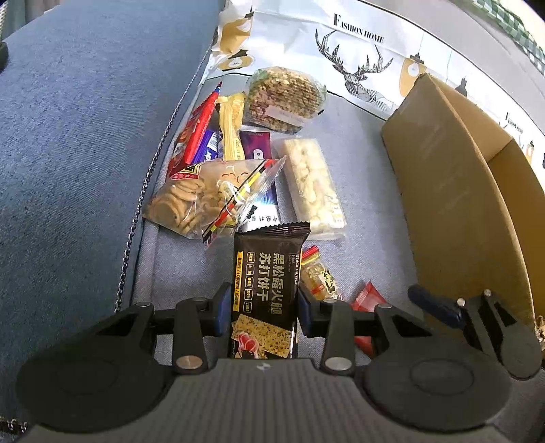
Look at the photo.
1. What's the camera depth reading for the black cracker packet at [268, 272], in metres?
Estimated at 0.144 metres.
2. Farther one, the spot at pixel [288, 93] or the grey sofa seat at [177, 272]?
That's the spot at pixel [288, 93].
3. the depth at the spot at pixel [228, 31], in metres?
About 0.344 metres.
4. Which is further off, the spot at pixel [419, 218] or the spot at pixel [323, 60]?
The spot at pixel [323, 60] is the farther one.
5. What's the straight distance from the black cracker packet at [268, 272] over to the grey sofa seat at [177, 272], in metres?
0.088 metres
